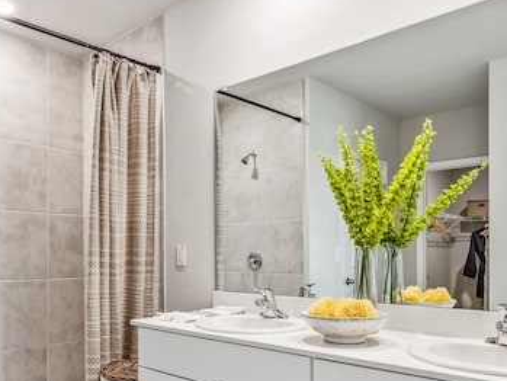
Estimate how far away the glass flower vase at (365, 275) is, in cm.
189.8
